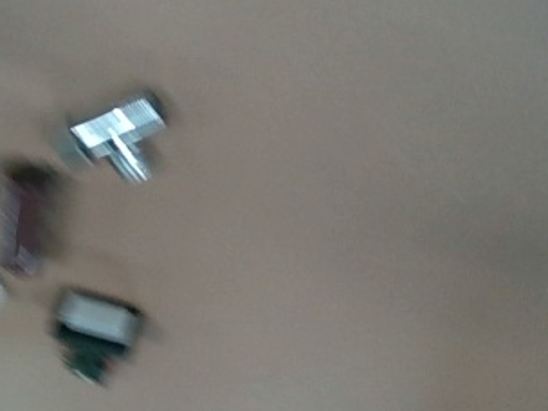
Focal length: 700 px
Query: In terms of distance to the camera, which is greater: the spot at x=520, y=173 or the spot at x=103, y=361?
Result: the spot at x=103, y=361
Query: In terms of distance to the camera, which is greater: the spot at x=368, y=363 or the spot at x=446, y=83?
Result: the spot at x=368, y=363
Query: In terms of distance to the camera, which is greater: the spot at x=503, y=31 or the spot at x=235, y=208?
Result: the spot at x=235, y=208
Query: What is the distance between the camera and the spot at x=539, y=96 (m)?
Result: 0.36m
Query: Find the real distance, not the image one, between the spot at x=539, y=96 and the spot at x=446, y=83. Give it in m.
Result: 0.05m
